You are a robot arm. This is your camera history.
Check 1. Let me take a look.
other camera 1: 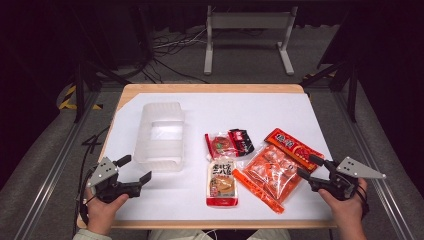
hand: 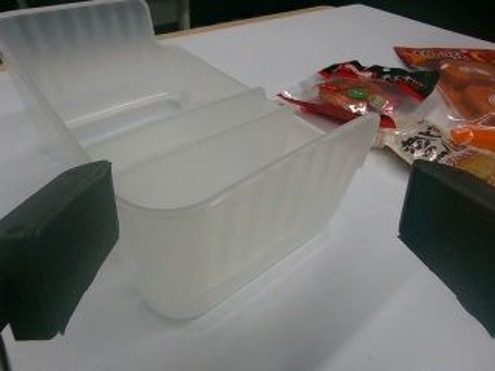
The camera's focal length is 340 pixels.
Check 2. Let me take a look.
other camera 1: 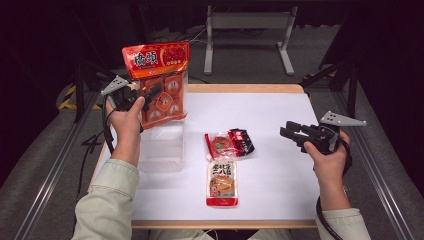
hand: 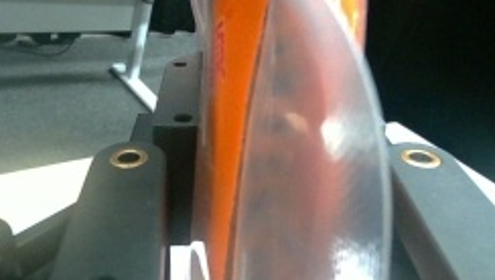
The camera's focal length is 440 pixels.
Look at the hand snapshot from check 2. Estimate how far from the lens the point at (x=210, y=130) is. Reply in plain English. In camera coordinates, the point at (x=210, y=130) has a depth of 8.1 cm.
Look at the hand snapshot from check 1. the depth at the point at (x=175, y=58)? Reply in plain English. The distance between the lens and the point at (x=175, y=58) is 30.1 cm.
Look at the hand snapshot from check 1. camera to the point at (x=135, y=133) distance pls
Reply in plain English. The range from the camera to the point at (x=135, y=133) is 18.5 cm.
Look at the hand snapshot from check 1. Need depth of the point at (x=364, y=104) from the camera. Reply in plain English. Seen from the camera, the point at (x=364, y=104) lies at a depth of 30.5 cm.
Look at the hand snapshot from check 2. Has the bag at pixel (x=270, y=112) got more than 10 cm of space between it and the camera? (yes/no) no
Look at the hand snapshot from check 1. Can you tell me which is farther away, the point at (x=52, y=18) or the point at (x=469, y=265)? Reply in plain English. Measured from the camera, the farther of the point at (x=52, y=18) and the point at (x=469, y=265) is the point at (x=52, y=18).
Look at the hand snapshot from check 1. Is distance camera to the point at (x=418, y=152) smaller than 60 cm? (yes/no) yes
